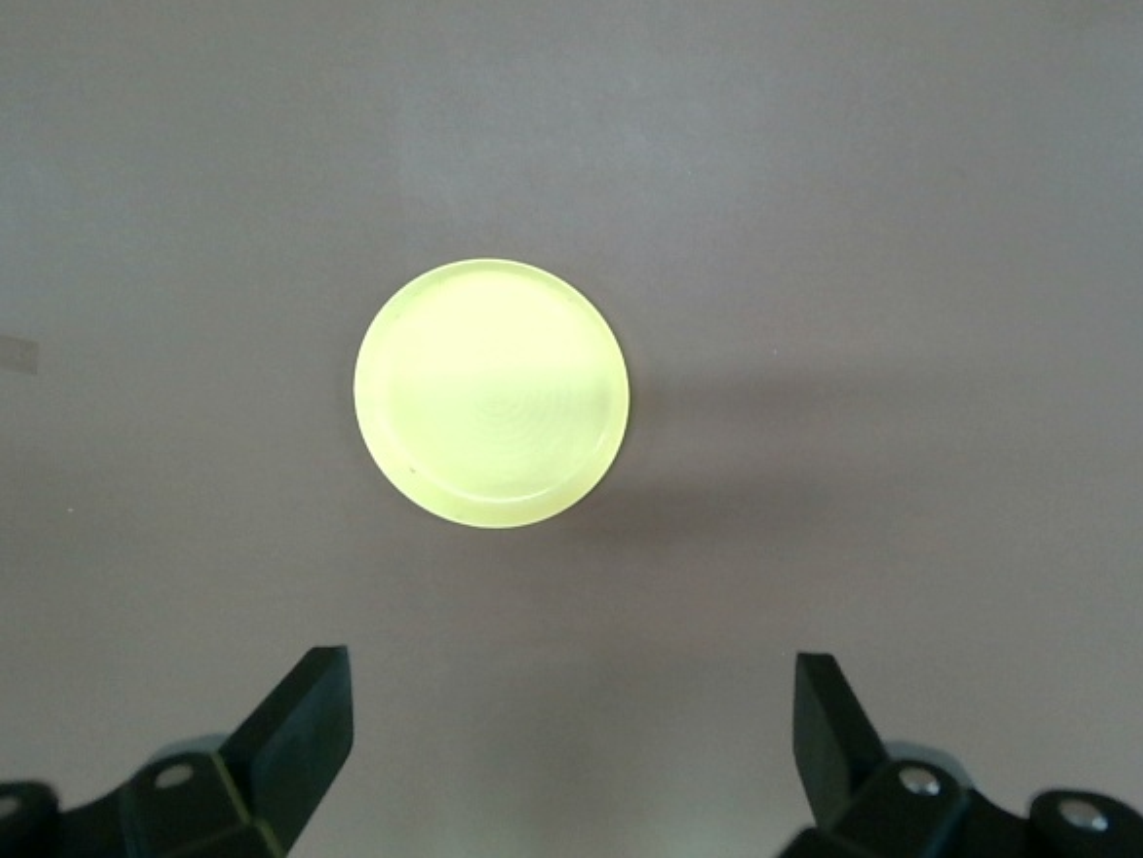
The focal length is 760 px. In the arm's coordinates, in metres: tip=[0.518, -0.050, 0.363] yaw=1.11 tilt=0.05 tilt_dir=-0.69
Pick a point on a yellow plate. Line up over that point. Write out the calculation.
Yellow plate: at (492, 379)
Going straight down, the gripper lands at: (614, 393)
Error right in the image ≈ -0.084 m
Error up in the image ≈ 0.011 m
Image right, in the arm's axes = (cos(yaw), sin(yaw)) = (cos(1.11), sin(1.11)) = (0.445, 0.896)
Image up, in the arm's axes = (-sin(yaw), cos(yaw)) = (-0.896, 0.445)
Move = error right · image right + error up · image up = -0.084 · (0.445, 0.896) + 0.011 · (-0.896, 0.445) = (-0.047, -0.070) m
Target = tip + move = (0.518, -0.050) + (-0.047, -0.070) = (0.471, -0.120) m
Length of the move = √((-0.047)² + (-0.070)²) = 0.084 m
Lined up before moving (within 0.02 m)? 0.084 ≥ 0.02, so no
